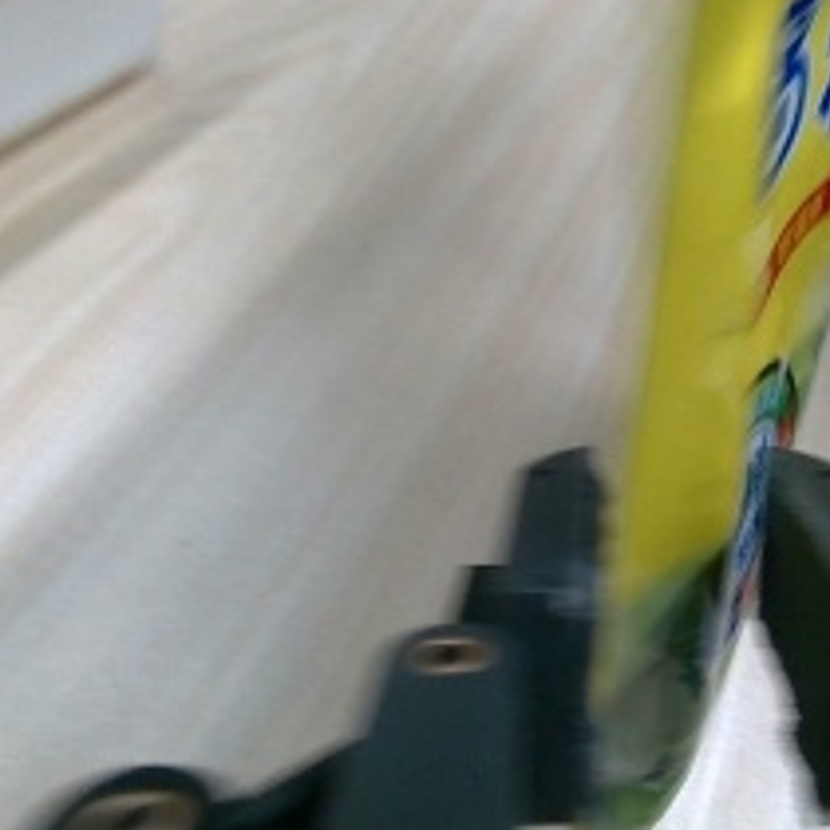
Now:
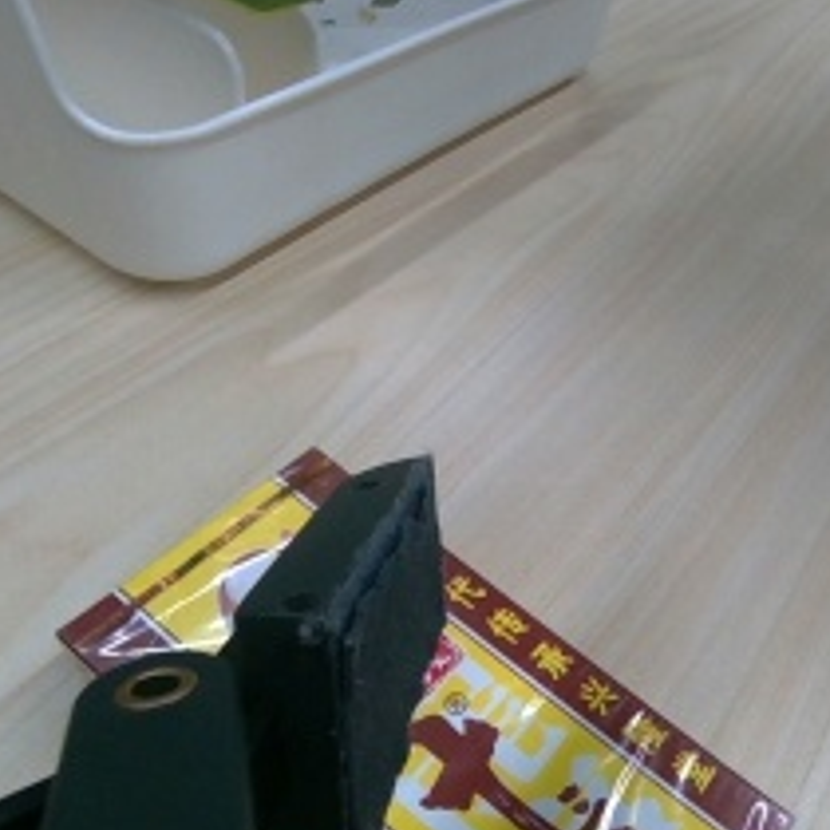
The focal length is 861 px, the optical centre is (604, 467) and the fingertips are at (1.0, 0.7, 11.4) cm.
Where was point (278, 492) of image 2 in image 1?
out of view
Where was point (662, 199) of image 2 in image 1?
[262, 222]
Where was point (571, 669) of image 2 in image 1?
out of view
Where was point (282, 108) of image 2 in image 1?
out of view
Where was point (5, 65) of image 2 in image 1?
out of view
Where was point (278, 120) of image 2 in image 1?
out of view
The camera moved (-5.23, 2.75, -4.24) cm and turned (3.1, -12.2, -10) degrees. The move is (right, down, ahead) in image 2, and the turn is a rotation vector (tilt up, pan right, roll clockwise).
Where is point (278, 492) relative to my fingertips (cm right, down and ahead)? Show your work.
Same point in image 1: out of view, so can't triangulate
Estimated depth: about 17.2 cm
Right of the camera = (x - centre x) * depth / focal length = (278 - 604) * 17.2 / 861 = -6.5 cm
Down from the camera = (y - centre y) * depth / focal length = (492 - 467) * 17.2 / 861 = 0.5 cm
From the fingertips = (right, down, depth) - fingertips = (-6.5, 0.5, 17.2) - (1.0, 0.7, 11.4) = (-7.5, -0.2, 5.8) cm
Between the fingers? no
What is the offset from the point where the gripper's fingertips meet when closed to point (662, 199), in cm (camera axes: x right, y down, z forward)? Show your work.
Same point in image 1: (262, 222)
Lens distortion: small
Without the rotation = (262, 222) rotated by (-3.1, 12.2, 10) degrees = (503, 247)
Disparity in x = 503 - 662 = -159 px
Pixels from centre = 503 - 604 = -101 px
Depth = (focal length * move right - pixels from centre * move ahead) / disparity = (861 * (-5.23) - (-101) * (-4.24)) / (-159) = (-4503.03 - 428.24) / (-159) = -4931.27 / (-159) = 31.0 cm
Right of the camera = (x - centre x) * depth / focal length = (662 - 604) * 31.0 / 861 = 2.1 cm
Down from the camera = (y - centre y) * depth / focal length = (199 - 467) * 31.0 / 861 = -9.6 cm
From the fingertips = (right, down, depth) - fingertips = (2.1, -9.6, 31.0) - (1.0, 0.7, 11.4) = (1.1, -10.3, 19.6) cm
Between the fingers? no
